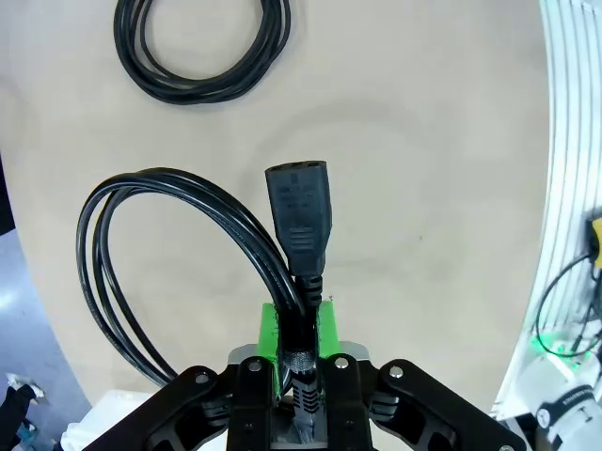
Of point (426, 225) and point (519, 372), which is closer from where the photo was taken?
point (426, 225)

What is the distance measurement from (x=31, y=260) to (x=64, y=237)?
0.078 meters

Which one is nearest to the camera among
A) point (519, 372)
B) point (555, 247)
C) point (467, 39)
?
point (467, 39)

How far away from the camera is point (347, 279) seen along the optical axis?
31.6 centimetres

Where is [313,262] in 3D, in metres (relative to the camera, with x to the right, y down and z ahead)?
(0.005, 0.012, 0.129)

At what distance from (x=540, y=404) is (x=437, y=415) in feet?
2.004

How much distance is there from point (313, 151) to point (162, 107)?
138mm

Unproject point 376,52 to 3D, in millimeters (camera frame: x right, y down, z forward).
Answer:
(63, -146, 247)

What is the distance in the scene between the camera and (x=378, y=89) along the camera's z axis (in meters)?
0.258

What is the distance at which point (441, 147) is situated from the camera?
27.2 cm

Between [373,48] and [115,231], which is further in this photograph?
[115,231]

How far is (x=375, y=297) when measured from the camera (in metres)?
0.322

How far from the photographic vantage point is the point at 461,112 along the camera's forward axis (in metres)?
0.261

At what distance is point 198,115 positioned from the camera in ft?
0.883

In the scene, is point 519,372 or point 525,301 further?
point 519,372

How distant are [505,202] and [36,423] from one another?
10.911 ft

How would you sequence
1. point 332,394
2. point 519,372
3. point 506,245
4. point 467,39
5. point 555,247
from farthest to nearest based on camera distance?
1. point 519,372
2. point 555,247
3. point 506,245
4. point 467,39
5. point 332,394

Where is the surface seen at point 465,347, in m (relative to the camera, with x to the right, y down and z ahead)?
(0.188, 0.133, 0.343)

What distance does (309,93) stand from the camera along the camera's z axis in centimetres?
26.1

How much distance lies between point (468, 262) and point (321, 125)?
19.4cm

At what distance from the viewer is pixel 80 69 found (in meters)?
0.253

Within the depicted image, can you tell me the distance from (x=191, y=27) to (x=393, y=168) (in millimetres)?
212

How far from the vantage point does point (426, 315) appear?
0.328 metres
